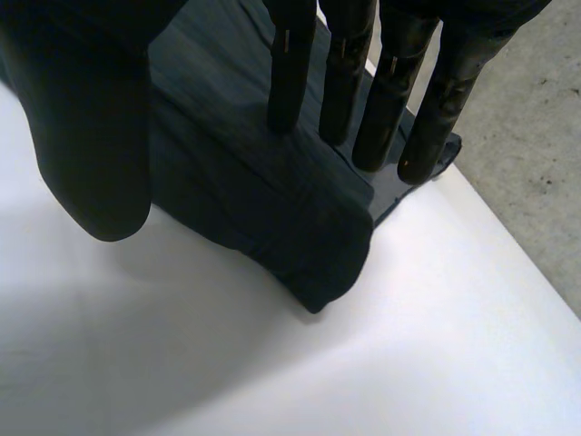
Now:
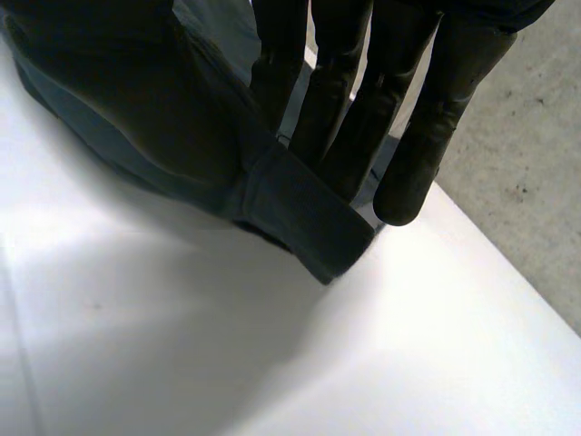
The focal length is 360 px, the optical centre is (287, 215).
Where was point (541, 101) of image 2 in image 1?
[577, 91]
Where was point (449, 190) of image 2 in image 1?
[471, 177]
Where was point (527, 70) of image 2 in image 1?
[566, 57]
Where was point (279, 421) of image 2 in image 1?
[287, 360]
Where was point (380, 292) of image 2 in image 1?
[394, 260]
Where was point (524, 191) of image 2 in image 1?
[548, 182]
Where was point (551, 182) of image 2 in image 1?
[578, 175]
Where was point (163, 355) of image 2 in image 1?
[183, 283]
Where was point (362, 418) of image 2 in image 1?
[366, 370]
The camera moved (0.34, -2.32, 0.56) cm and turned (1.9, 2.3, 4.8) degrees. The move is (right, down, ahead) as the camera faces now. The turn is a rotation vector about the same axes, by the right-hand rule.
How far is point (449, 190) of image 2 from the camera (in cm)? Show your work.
Same point in image 1: (471, 177)
Lens distortion: small
With the camera's turn undone = (471, 177) rotated by (-1.9, -2.3, -4.8) degrees = (449, 175)
Disparity in y = 175 - 190 = -15 px
Pixels from centre = 175 - 215 = -40 px
Depth = (focal length * move down - pixels from centre * move ahead) / disparity = (360 * (-2.32) - (-40) * 0.56) / (-15) = (-835.2 - (-22.4)) / (-15) = -812.8 / (-15) = 54.2 cm
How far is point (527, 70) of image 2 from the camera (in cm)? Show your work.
Same point in image 1: (566, 57)
Lens distortion: small
With the camera's turn undone = (566, 57) rotated by (-1.9, -2.3, -4.8) degrees = (527, 54)
Disparity in y = 54 - 70 = -16 px
Pixels from centre = 54 - 215 = -161 px
Depth = (focal length * move down - pixels from centre * move ahead) / disparity = (360 * (-2.32) - (-161) * 0.56) / (-16) = (-835.2 - (-90.16)) / (-16) = -745.04 / (-16) = 46.6 cm
